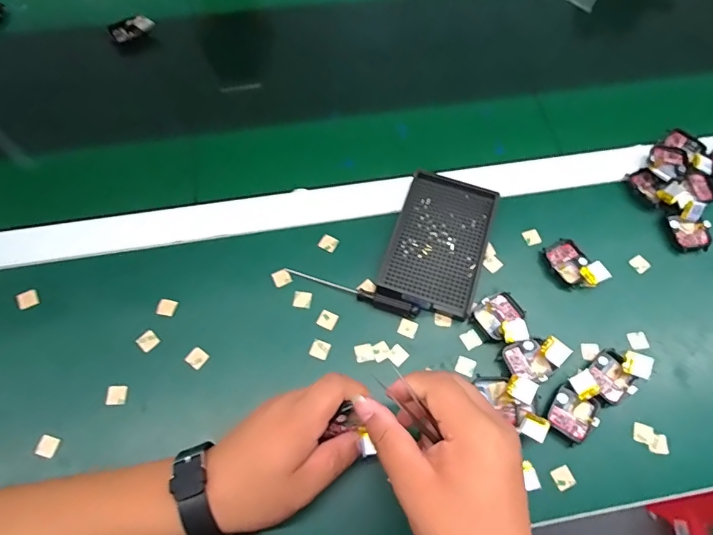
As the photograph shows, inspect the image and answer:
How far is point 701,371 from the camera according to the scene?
40.5 centimetres

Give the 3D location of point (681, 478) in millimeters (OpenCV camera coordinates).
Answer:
(270, 176, 366)

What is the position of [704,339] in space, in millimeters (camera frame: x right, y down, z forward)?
(332, 68, 419)

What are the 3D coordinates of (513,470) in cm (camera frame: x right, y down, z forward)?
(9.3, 12.1, 26.2)

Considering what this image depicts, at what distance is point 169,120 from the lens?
33.22 inches

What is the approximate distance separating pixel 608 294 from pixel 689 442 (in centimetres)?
14.0

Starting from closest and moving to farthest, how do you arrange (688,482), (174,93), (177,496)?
(177,496)
(688,482)
(174,93)

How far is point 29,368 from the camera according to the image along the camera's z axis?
0.397 meters

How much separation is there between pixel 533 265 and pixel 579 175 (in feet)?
0.424

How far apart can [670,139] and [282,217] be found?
1.453ft

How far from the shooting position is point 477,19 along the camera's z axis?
0.686 m

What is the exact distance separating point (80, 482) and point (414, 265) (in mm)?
316

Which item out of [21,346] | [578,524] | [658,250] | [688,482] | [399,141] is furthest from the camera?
[578,524]

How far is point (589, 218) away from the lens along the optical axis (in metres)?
0.463

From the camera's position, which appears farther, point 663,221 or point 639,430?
point 663,221

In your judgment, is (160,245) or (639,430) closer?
(639,430)

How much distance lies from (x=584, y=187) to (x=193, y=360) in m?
0.439

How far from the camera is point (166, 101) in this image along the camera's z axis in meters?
0.813

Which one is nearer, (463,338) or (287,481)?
(287,481)

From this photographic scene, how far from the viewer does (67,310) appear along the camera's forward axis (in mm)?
417

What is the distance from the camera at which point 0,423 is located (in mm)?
381

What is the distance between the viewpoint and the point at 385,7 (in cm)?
59.4

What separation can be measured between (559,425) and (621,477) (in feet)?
0.204
